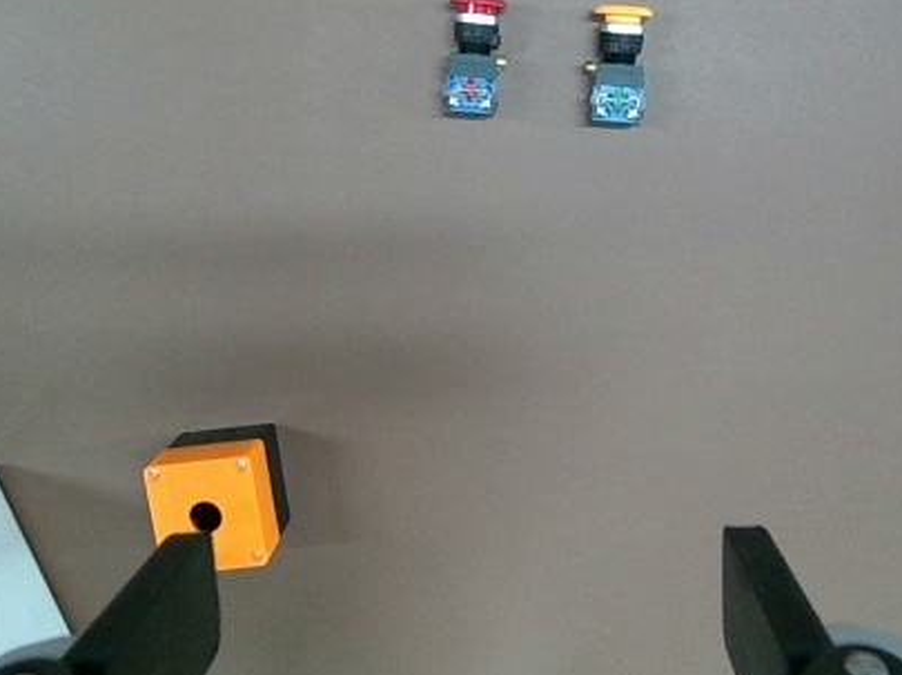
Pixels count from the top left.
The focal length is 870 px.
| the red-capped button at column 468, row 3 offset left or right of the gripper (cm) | left by 2.3 |
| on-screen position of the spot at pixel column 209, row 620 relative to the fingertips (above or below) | below |
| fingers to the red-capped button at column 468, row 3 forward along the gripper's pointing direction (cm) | 41.8 |
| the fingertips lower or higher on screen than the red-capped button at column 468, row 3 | lower |
